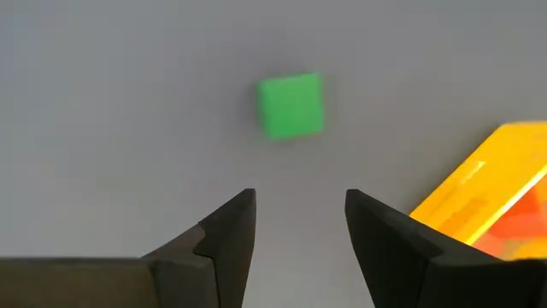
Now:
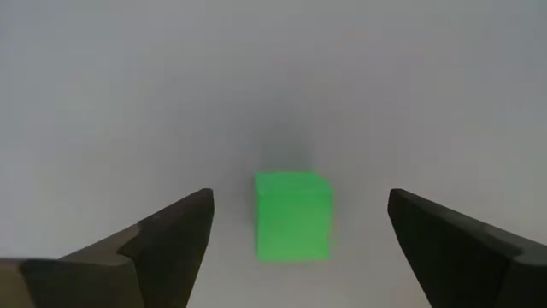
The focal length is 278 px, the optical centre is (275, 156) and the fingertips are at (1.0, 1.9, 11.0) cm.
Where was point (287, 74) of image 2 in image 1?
out of view
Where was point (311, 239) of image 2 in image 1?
[309, 119]
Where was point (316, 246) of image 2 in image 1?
[314, 124]
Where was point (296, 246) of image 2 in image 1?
[299, 126]
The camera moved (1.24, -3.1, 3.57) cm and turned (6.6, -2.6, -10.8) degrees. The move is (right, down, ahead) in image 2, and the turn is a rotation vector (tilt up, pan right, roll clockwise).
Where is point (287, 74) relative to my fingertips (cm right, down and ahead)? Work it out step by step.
Match in image 1: out of view, so can't triangulate
Estimated depth ≈ 12.8 cm
Right of the camera = (x - centre x) * depth / focal length = (287 - 275) * 12.8 / 278 = 0.6 cm
Down from the camera = (y - centre y) * depth / focal length = (74 - 156) * 12.8 / 278 = -3.8 cm
From the fingertips = (right, down, depth) - fingertips = (0.6, -3.8, 12.8) - (1.0, 1.9, 11.0) = (-0.4, -5.7, 1.8) cm
Would closing now pinch that exact spot? no
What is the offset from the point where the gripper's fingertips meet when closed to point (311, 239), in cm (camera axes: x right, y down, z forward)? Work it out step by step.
Match in image 1: (309, 119)
Lens distortion: small
Corrected for the turn = (309, 119) rotated by (-6.6, 2.6, 10.8) degrees = (325, 159)
Disparity in y = 159 - 239 = -80 px
Pixels from centre = 159 - 156 = 3 px
Depth = (focal length * move down - pixels from centre * move ahead) / disparity = (278 * (-3.1) - 3 * 3.57) / (-80) = (-861.8 - 10.71) / (-80) = -872.51 / (-80) = 10.9 cm
Right of the camera = (x - centre x) * depth / focal length = (311 - 275) * 10.9 / 278 = 1.4 cm
Down from the camera = (y - centre y) * depth / focal length = (239 - 156) * 10.9 / 278 = 3.3 cm
From the fingertips = (right, down, depth) - fingertips = (1.4, 3.3, 10.9) - (1.0, 1.9, 11.0) = (0.4, 1.4, -0.1) cm
Would closing now pinch that exact spot? maybe
